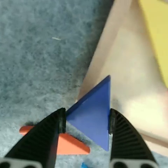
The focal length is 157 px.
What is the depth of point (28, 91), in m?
0.146
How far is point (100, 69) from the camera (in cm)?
12.0
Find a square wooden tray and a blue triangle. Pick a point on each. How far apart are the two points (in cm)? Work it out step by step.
Square wooden tray: at (101, 61), depth ≈ 11.7 cm
Blue triangle: at (97, 101), depth ≈ 11.0 cm
Offset in the image plane ≈ 2.9 cm
Depth offset = 11.7 - 11.0 = 0.7 cm
Straight-line distance = √(offset in the image plane² + depth offset²) = √(2.9² + 0.7²) = 3.0 cm
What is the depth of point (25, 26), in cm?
12.1
